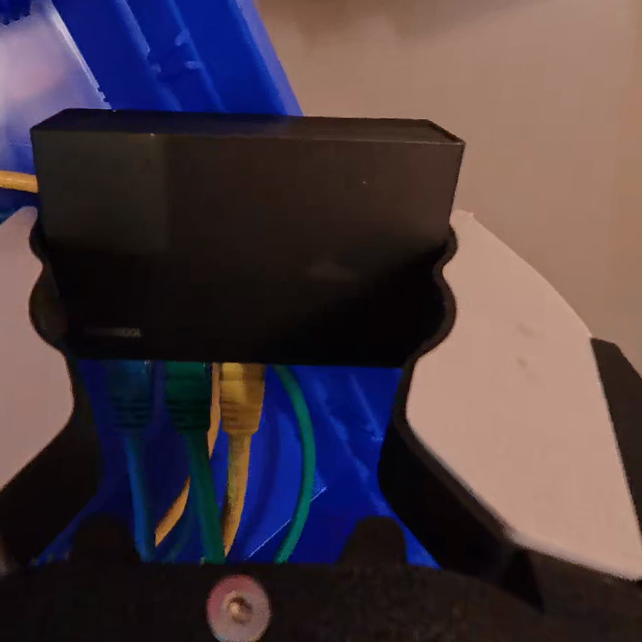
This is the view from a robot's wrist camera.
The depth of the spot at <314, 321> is 11.8 cm.
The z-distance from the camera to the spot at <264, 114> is 11.5 cm.
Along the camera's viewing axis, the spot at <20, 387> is 7.2 cm out.
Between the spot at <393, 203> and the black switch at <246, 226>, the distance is 3.0 cm.
